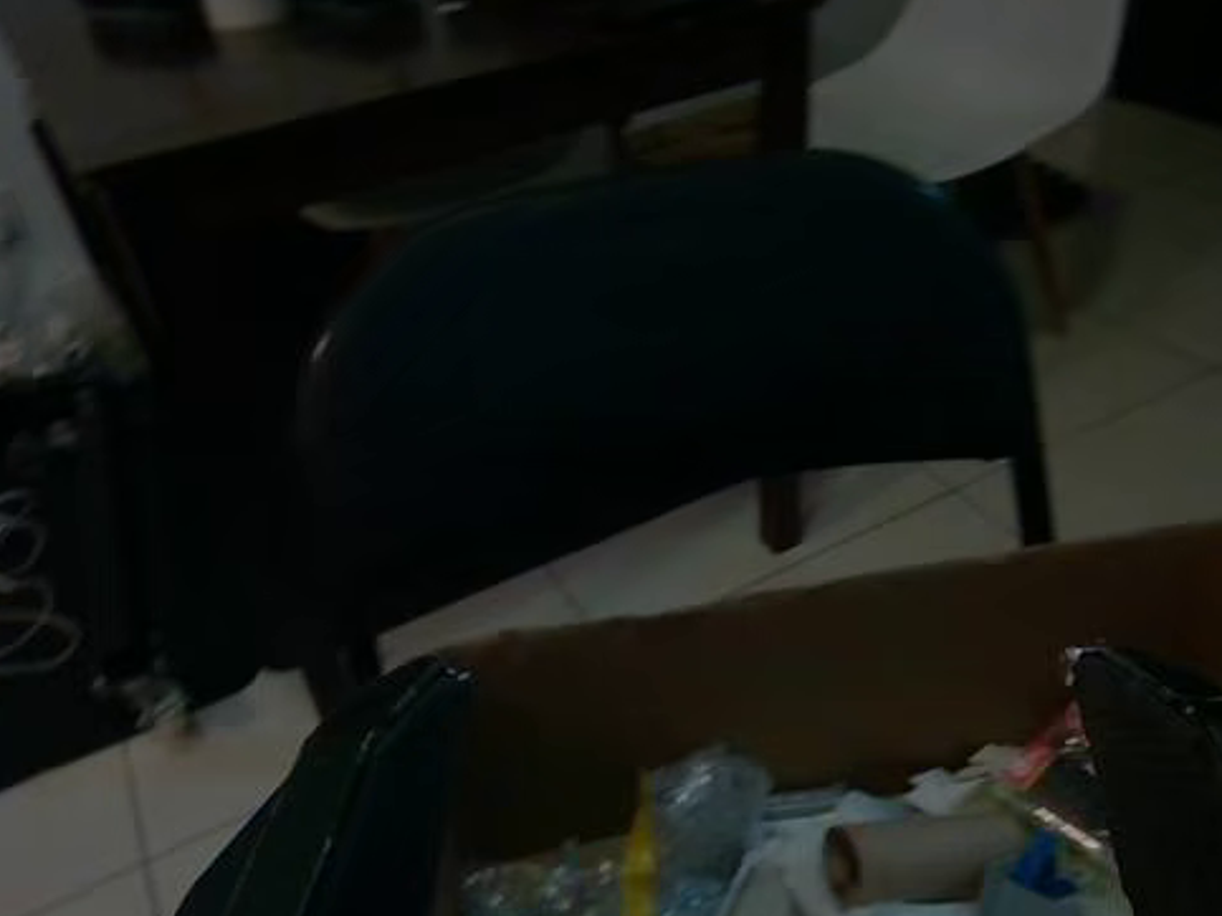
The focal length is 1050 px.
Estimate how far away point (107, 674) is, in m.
1.12
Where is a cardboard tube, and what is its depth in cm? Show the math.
Location: (922, 859)
Opposite edges: (826, 863), (1013, 853)
Size in pixels = sqrt((1013 - 826)^2 + (863 - 853)^2) = 187 px
Real size ≈ 9.2 cm
Distance = focal length * real size / size in pixels = 1050 * 9.2 / 187 = 51.7 cm
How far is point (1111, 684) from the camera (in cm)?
10.1
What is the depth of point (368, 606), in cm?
55.7
